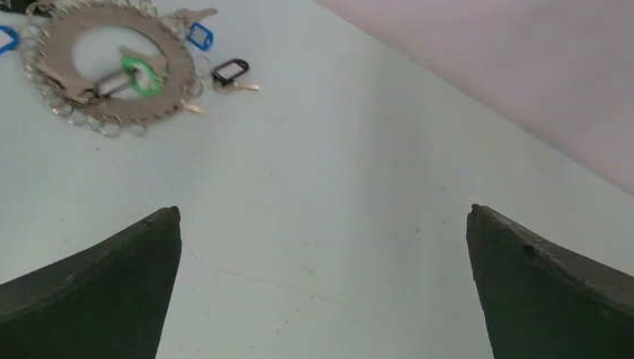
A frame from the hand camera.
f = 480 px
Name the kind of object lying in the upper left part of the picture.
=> a ring with keys and colored tags
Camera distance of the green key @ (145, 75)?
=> 46.1 centimetres
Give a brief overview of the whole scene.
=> A large ring holding small metal loops and keys with colored tags lies on a pale, slightly marked surface at the upper left. Two dark gripper fingers reach in from the lower left and right edges, with mostly empty surface between them. A plain pinkish area fills the upper right corner.
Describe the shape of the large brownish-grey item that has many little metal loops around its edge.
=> It is a flat, round ring with an open middle.
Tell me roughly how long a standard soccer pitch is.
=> A standard soccer pitch is about 105 meters long.
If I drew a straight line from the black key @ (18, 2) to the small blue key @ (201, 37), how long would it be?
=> 16.7 centimetres
